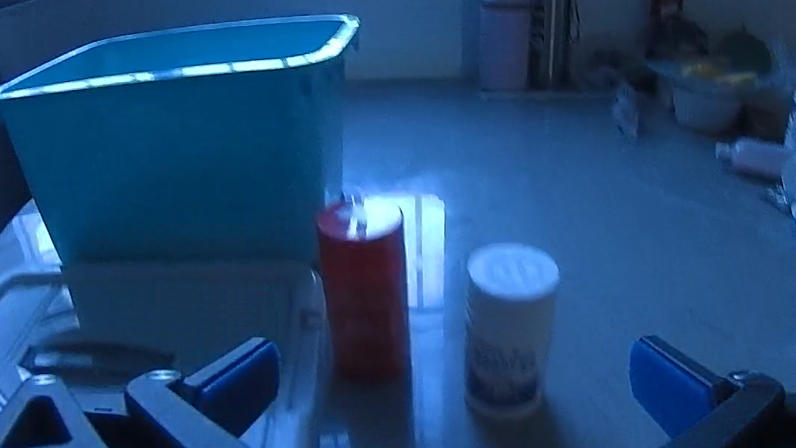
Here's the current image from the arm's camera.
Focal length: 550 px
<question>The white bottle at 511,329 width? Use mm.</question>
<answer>44 mm.</answer>
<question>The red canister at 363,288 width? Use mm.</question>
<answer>47 mm.</answer>
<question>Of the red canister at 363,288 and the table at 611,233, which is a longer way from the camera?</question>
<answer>The table.</answer>
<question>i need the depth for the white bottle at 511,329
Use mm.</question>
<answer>269 mm.</answer>
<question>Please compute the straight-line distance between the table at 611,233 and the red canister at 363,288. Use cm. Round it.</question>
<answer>28 cm.</answer>
